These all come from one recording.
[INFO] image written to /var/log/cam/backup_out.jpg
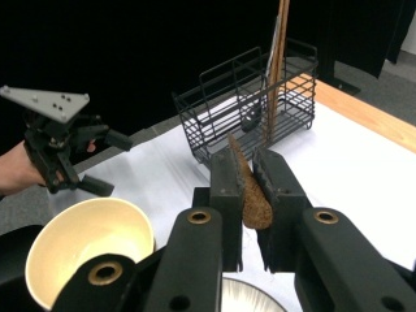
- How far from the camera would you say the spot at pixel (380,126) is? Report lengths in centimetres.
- approx. 48.4 cm
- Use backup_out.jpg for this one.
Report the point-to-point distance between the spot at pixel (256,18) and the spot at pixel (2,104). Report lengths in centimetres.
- approx. 116.2 cm
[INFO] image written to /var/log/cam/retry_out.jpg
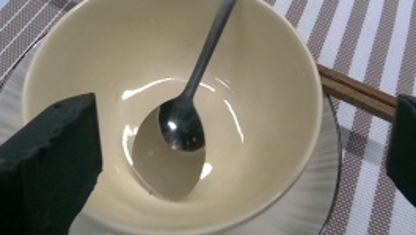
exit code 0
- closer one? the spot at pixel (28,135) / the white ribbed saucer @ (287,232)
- the spot at pixel (28,135)
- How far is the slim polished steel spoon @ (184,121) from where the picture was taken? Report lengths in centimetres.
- approx. 17.8 cm
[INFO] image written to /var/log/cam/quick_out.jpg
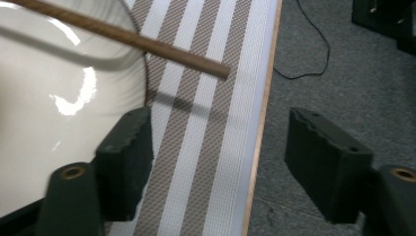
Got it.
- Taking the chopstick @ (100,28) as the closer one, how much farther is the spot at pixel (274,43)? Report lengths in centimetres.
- approx. 9.1 cm
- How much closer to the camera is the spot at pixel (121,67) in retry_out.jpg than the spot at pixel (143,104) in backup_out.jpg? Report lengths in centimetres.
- 116.2 cm
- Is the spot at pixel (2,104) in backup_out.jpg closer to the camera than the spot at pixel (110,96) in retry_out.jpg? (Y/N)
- N
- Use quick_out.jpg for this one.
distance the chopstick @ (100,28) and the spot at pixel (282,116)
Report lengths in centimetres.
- approx. 84.4 cm
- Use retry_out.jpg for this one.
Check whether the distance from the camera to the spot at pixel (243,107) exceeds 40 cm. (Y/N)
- N
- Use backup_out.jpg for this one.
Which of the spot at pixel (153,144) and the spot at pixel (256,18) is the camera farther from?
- the spot at pixel (256,18)
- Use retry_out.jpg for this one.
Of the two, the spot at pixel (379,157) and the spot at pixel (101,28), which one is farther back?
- the spot at pixel (379,157)
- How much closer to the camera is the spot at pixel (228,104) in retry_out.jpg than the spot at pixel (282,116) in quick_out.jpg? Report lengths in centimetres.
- 68.5 cm
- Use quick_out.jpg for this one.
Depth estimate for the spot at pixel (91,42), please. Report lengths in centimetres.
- approx. 13.5 cm
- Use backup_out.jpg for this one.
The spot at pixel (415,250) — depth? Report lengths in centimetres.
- approx. 31.1 cm
